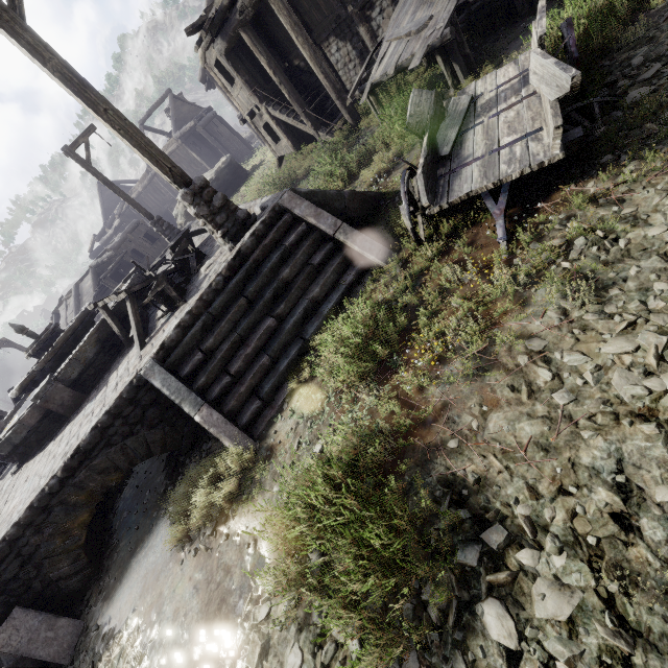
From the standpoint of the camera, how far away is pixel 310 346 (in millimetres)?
5270

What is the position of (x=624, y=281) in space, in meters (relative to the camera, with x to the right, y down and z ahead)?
(2.50, -0.45, 2.87)

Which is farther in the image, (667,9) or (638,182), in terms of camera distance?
(667,9)

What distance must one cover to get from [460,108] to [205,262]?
577 cm

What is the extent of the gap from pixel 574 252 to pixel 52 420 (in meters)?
10.0

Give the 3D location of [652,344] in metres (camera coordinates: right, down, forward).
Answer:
(2.31, 0.08, 2.42)

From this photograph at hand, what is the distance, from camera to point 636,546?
6.44 feet

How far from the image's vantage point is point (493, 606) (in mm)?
2195

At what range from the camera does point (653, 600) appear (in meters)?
1.77

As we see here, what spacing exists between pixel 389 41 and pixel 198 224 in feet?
27.4

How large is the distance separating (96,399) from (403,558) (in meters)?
6.70

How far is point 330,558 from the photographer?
2.99 m

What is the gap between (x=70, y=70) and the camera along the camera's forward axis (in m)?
4.80

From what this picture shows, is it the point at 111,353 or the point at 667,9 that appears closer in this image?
the point at 667,9

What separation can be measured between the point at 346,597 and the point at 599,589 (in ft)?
6.17

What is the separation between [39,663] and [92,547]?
4.74ft

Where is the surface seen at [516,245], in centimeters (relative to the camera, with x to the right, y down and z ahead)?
(212, -102, 388)

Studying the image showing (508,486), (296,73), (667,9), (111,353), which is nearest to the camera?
(508,486)

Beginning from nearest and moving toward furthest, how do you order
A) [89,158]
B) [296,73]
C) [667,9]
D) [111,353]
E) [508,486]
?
[508,486] < [667,9] < [111,353] < [89,158] < [296,73]

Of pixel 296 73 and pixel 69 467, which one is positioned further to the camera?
pixel 296 73

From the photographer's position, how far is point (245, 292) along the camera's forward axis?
5.62 meters

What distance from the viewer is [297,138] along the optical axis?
49.9 ft

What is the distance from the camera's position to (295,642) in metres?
2.92
